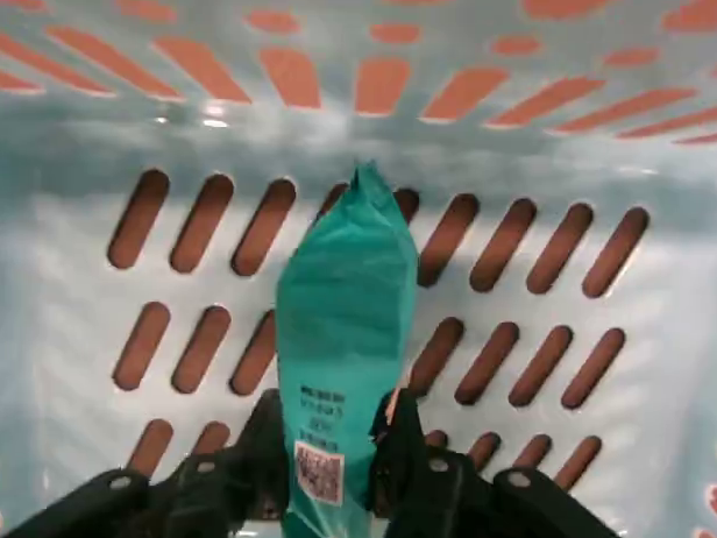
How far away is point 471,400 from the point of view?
179 millimetres

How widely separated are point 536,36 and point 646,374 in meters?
0.163

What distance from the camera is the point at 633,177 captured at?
6.37 inches

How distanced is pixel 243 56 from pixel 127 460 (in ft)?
0.535

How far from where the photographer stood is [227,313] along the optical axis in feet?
0.549

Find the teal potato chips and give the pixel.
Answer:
(343, 326)

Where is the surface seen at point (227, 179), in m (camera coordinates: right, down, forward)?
(-0.045, -0.031, 0.157)

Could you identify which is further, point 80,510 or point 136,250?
point 136,250

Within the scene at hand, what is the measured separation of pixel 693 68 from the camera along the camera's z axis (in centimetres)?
7.5

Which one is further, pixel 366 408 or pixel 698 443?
pixel 698 443

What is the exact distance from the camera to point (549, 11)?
2.32 inches

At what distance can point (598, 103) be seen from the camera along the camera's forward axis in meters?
0.101

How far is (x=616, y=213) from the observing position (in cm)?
16.5

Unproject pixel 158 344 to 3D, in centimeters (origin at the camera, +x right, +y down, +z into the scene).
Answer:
(-7.4, 2.8, 16.8)

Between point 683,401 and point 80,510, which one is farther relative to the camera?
point 683,401

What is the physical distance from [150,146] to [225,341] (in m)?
0.074

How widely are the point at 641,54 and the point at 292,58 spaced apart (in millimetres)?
61

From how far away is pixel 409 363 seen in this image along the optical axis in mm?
174
